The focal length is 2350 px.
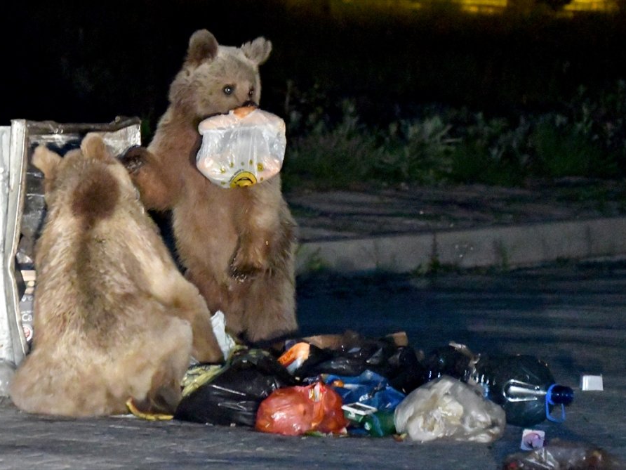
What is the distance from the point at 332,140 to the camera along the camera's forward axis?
27.8 meters

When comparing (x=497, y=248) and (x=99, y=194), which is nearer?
(x=99, y=194)

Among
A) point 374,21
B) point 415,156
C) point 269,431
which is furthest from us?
point 374,21

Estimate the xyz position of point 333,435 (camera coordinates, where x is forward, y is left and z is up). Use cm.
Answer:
(935, -8, -79)

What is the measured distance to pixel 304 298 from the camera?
17.1 meters

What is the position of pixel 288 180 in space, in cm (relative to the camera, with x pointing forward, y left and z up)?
(2502, 26, 58)

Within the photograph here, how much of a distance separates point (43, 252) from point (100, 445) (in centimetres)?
117

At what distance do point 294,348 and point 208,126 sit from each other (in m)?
1.42

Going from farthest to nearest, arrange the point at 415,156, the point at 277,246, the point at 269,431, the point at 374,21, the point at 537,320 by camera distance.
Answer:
1. the point at 374,21
2. the point at 415,156
3. the point at 537,320
4. the point at 277,246
5. the point at 269,431

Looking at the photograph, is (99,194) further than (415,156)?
No

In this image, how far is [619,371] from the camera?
12.3 m

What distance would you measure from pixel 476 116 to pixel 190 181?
22156 millimetres

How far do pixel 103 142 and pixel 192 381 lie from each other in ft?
3.74

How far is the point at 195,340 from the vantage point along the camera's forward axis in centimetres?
1013

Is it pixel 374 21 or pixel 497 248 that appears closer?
pixel 497 248

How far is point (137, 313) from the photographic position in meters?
9.28

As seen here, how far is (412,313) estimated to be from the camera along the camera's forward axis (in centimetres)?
1594

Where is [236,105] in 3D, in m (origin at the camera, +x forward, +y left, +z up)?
(12.09, 0.39, 0.67)

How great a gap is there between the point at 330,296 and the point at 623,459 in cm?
859

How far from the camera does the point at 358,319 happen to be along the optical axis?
1554cm

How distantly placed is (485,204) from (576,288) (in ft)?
19.6

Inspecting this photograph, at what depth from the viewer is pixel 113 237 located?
948 cm

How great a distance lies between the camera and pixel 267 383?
31.3 feet
